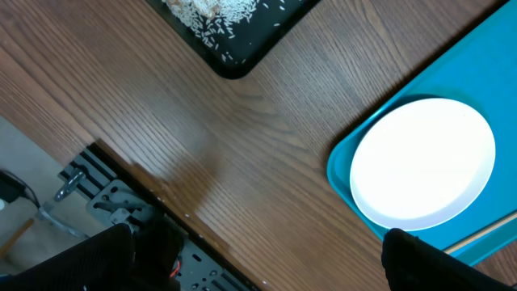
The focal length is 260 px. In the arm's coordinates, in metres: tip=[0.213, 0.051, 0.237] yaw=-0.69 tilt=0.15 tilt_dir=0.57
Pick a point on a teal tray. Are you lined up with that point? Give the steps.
Teal tray: at (471, 76)
Where the gripper would land: (250, 111)
Gap right in the image ≈ 0.272 m
Gap up in the image ≈ 0.046 m
Image right, in the arm's axes = (cos(yaw), sin(yaw)) = (cos(-0.69), sin(-0.69)) = (0.771, -0.637)
Image up, in the arm's axes = (-sin(yaw), cos(yaw)) = (0.637, 0.771)
Move = gap right · image right + gap up · image up = 0.272 · (0.771, -0.637) + 0.046 · (0.637, 0.771) = (0.239, -0.138) m
Target = tip + move = (0.213, 0.051) + (0.239, -0.138) = (0.452, -0.087) m
Length of the move = √(0.239² + (-0.138)²) = 0.276 m
Lined up (within 0.02 m)? 0.276 ≥ 0.02, so no
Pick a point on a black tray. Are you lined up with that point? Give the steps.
Black tray: at (257, 33)
Where the gripper would land: (250, 111)
Gap right in the image ≈ 0.007 m
Gap up in the image ≈ 0.090 m
Image right, in the arm's axes = (cos(yaw), sin(yaw)) = (cos(-0.69), sin(-0.69)) = (0.771, -0.637)
Image up, in the arm's axes = (-sin(yaw), cos(yaw)) = (0.637, 0.771)
Move = gap right · image right + gap up · image up = 0.007 · (0.771, -0.637) + 0.090 · (0.637, 0.771) = (0.063, 0.065) m
Target = tip + move = (0.213, 0.051) + (0.063, 0.065) = (0.276, 0.116) m
Length of the move = √(0.063² + 0.065²) = 0.091 m
Lined up (within 0.02 m)? 0.091 ≥ 0.02, so no
